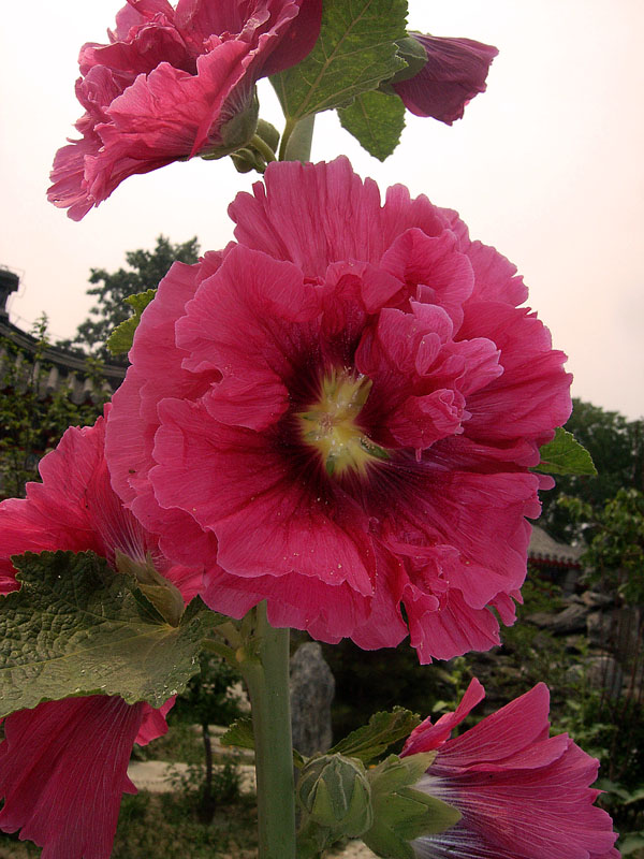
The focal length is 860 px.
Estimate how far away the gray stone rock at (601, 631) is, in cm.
675.8
